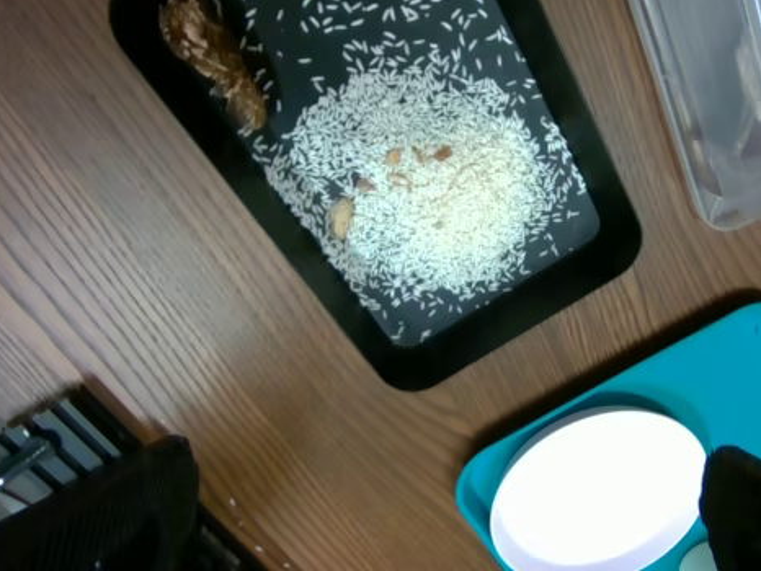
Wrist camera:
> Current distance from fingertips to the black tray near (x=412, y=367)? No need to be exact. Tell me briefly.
Roughly 28 centimetres.
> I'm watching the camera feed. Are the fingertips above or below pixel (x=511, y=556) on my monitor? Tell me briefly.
The fingertips appear above pixel (x=511, y=556) in the 2D image.
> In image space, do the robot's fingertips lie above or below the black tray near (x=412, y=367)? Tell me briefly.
The robot's fingertips appear below the black tray near (x=412, y=367) in the picture.
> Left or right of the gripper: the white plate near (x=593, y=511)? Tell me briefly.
Right for the white plate.
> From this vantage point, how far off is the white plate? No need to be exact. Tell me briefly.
The camera is 46 centimetres from the white plate.
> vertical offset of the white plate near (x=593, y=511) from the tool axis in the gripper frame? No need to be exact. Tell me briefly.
Move 31 centimetres down.
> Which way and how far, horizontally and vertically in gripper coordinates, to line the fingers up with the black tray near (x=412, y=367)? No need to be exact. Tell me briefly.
Move the gripper 3 centimetres left and 15 centimetres down.
